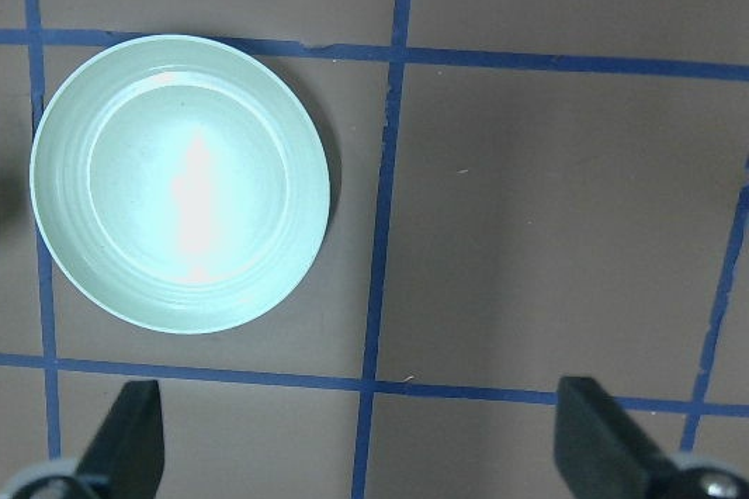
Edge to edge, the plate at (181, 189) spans 19.4 cm.
